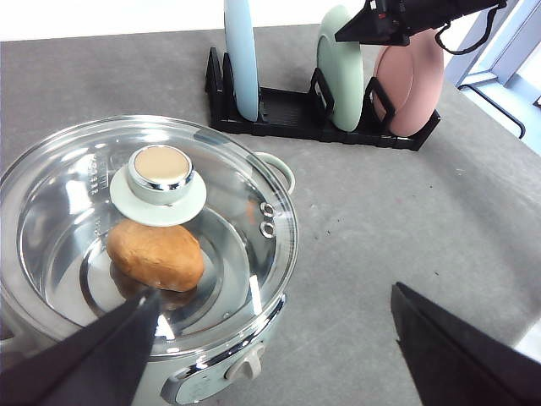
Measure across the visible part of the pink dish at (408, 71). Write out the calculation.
Real size: about 10.0 cm
Edges: (387, 92), (443, 75)
Size in pixels = sqrt((443 - 387)^2 + (92 - 75)^2) = 59 px
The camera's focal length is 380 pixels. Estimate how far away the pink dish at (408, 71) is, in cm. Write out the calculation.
Distance = focal length * real size / size in pixels = 380 * 10.0 / 59 = 64.4 cm
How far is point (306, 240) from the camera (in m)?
0.530
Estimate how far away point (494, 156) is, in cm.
82.0
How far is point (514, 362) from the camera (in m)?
0.080
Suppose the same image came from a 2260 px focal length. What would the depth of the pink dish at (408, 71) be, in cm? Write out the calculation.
Distance = focal length * real size / size in pixels = 2260 * 10.0 / 59 = 383.1 cm
